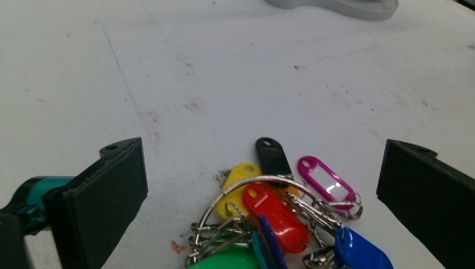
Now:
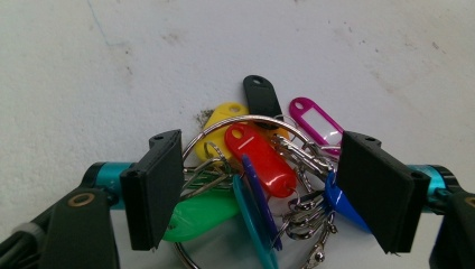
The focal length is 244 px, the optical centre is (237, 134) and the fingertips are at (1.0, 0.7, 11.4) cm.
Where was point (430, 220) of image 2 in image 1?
out of view
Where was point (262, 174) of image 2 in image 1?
[277, 230]
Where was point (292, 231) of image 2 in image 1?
out of view
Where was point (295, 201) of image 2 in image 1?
[308, 256]
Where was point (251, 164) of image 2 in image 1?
[267, 221]
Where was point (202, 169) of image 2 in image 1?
[224, 228]
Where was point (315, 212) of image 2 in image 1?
[328, 267]
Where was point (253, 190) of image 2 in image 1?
[270, 245]
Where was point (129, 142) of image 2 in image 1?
[157, 202]
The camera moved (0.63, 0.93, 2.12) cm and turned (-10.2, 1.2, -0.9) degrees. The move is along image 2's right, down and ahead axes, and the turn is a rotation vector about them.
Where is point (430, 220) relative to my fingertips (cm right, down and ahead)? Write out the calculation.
In image 1: out of view, so can't triangulate
Estimated depth ~ 14.9 cm
Right of the camera = (x - centre x) * depth / focal length = (430 - 237) * 14.9 / 244 = 11.8 cm
Down from the camera = (y - centre y) * depth / focal length = (220 - 134) * 14.9 / 244 = 5.3 cm
Offset = (right, down, depth) - fingertips = (11.8, 5.3, 14.9) - (1.0, 0.7, 11.4) = (10.8, 4.6, 3.5) cm
Between the fingers? no
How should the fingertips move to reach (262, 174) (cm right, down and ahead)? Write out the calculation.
In image 1: (277, 230)
Lens distortion: small
Corrected for the turn = (277, 230) rotated by (10.2, -1.2, 0.9) degrees = (269, 183)
Parallax in y = 183 - 174 = 9 px, too small to triangulate
Estimated depth ~ 12.5 cm
Right of the camera = (x - centre x) * depth / focal length = (262 - 237) * 12.5 / 244 = 1.3 cm
Down from the camera = (y - centre y) * depth / focal length = (174 - 134) * 12.5 / 244 = 2.0 cm
Offset = (right, down, depth) - fingertips = (1.3, 2.0, 12.5) - (1.0, 0.7, 11.4) = (0.3, 1.3, 1.1) cm
Between the fingers? maybe
